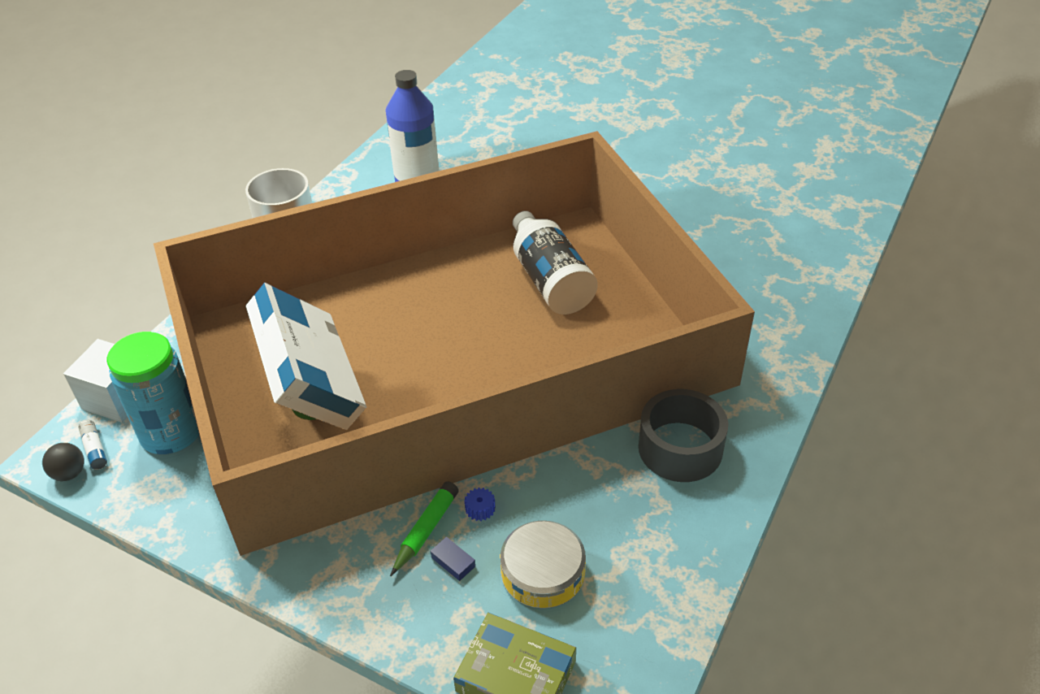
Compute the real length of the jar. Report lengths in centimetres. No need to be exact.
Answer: 14
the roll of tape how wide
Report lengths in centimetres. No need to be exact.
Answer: 9
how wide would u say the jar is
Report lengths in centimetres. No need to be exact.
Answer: 7
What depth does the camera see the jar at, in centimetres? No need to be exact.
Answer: 105
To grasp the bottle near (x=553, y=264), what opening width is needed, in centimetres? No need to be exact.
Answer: 7
